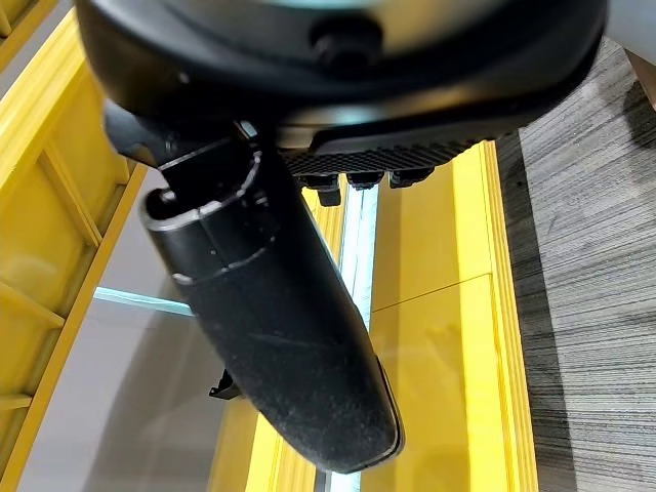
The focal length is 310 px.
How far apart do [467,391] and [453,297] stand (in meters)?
0.183

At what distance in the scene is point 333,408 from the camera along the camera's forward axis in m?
0.069

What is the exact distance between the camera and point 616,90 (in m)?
0.641

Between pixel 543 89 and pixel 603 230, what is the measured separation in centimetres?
75.7

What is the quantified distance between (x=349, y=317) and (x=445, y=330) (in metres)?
0.653

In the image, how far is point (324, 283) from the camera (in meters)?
0.062

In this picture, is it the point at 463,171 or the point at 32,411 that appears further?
the point at 463,171

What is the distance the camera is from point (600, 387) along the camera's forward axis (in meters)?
0.554

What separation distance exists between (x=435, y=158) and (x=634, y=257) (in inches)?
28.18

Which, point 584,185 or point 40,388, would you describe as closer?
point 40,388

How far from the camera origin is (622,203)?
59.4cm

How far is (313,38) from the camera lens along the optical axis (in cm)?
4.5

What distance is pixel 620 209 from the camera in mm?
594

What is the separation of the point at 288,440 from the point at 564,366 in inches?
29.38

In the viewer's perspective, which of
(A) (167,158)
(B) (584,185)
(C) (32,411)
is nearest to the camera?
(A) (167,158)

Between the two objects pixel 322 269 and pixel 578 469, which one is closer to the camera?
pixel 322 269

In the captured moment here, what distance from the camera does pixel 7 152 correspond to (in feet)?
1.153

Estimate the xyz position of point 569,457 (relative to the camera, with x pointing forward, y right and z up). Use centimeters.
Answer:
(56.3, 44.3, -37.8)

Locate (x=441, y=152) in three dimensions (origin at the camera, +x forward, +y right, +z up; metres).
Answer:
(0.071, 0.026, 0.023)

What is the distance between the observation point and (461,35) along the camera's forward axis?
0.148 feet

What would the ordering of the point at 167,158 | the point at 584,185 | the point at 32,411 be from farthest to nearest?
the point at 584,185, the point at 32,411, the point at 167,158

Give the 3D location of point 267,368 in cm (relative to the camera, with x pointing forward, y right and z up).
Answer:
(6.2, -1.2, -2.3)

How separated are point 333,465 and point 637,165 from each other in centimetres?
80.1
